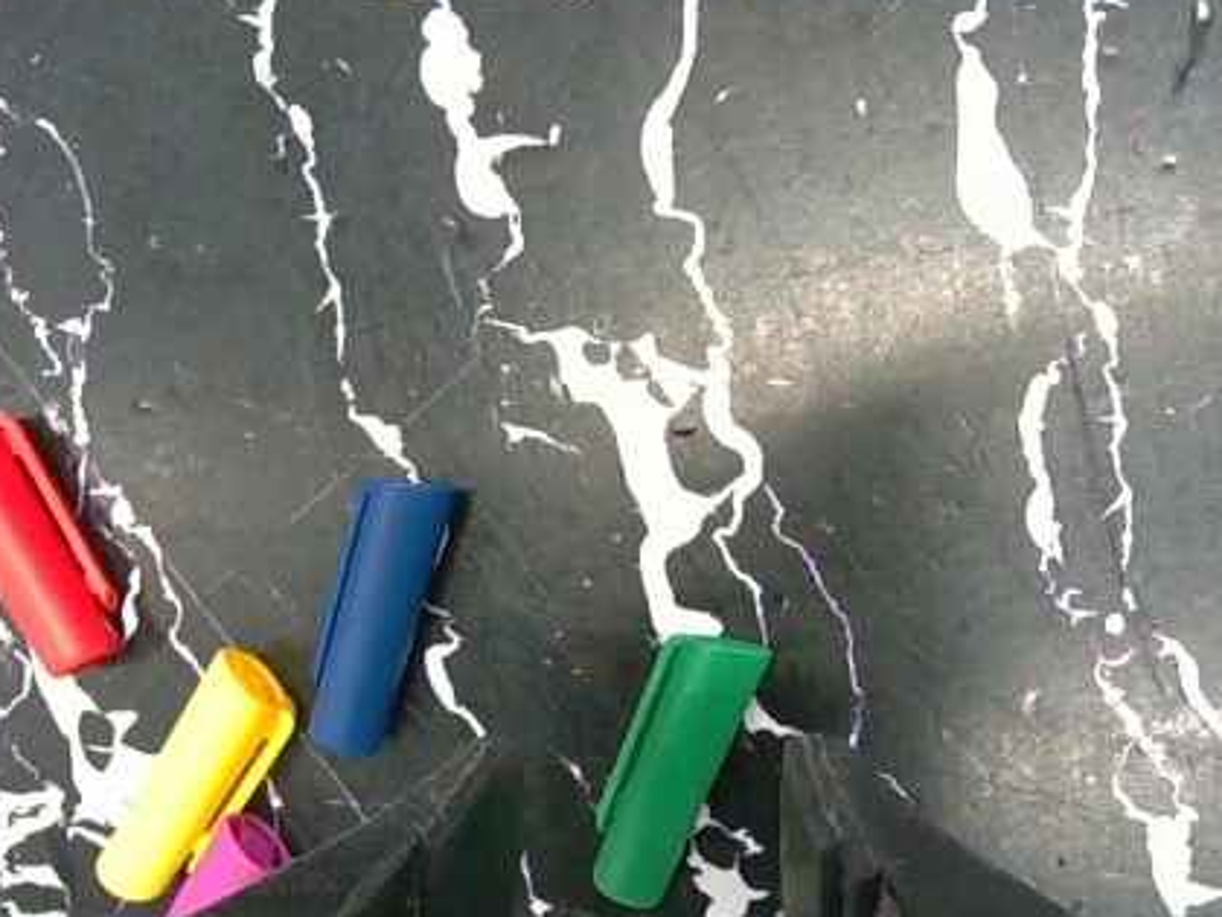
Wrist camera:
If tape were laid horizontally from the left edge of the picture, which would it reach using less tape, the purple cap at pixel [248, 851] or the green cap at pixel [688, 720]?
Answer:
the purple cap
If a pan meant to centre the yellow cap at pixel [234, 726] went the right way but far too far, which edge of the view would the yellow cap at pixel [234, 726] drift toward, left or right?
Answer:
right
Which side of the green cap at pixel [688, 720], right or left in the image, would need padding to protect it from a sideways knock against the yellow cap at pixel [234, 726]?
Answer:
left
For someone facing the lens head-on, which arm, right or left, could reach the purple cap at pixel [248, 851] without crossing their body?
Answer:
right
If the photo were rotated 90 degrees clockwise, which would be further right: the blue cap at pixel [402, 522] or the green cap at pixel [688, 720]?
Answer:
the blue cap
